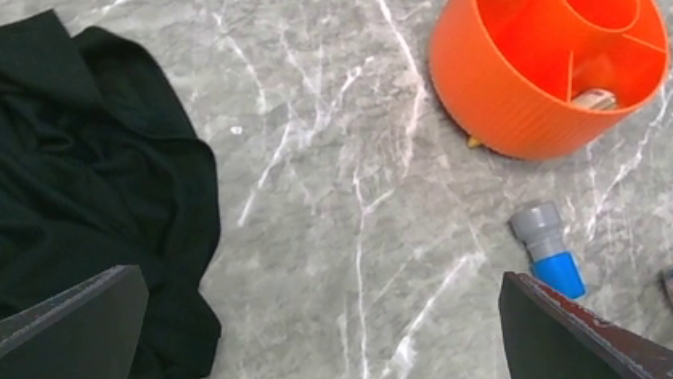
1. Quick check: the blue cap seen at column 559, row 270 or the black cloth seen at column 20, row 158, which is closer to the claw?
The black cloth.
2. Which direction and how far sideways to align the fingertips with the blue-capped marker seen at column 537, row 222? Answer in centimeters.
13.4 cm to the right.
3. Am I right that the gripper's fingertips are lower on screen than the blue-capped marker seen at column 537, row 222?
Yes.
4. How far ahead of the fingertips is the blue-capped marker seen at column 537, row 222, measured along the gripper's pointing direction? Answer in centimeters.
18.5 cm.
